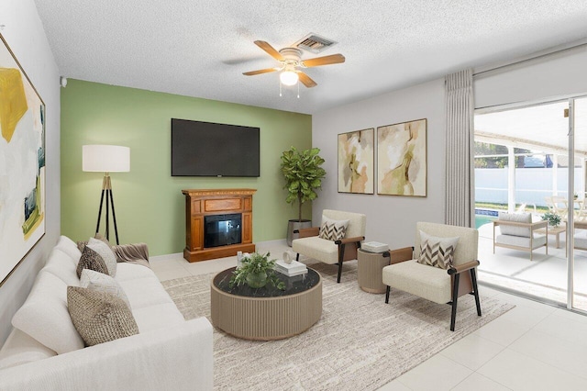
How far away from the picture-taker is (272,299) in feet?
8.62

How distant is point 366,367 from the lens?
232 cm

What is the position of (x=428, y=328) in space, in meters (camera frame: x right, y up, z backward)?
(1.25, -1.23, -2.91)

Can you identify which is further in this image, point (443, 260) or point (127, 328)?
point (443, 260)

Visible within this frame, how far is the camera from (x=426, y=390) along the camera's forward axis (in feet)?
6.82

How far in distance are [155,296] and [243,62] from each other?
2.84 meters

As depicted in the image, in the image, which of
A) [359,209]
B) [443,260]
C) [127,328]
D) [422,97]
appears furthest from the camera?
[359,209]

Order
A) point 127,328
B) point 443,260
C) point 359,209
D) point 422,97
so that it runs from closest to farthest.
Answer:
1. point 127,328
2. point 443,260
3. point 422,97
4. point 359,209

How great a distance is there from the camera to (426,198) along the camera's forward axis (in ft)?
15.5

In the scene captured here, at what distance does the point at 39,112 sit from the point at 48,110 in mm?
899

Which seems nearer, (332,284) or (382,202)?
(332,284)

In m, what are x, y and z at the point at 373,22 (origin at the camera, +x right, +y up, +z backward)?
(0.74, 1.60, -2.90)

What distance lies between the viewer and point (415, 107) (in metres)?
4.82

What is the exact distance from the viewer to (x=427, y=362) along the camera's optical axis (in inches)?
94.5

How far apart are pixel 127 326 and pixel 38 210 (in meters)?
1.55

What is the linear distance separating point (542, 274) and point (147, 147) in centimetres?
584

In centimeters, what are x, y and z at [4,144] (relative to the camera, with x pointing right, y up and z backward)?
(-144, 25, -157)

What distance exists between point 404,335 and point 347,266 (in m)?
2.11

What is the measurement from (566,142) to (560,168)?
28 cm

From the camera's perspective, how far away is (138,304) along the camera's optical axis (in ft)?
7.88

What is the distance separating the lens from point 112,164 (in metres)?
4.03

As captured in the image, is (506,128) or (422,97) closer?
(506,128)

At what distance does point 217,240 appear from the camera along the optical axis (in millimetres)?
5488
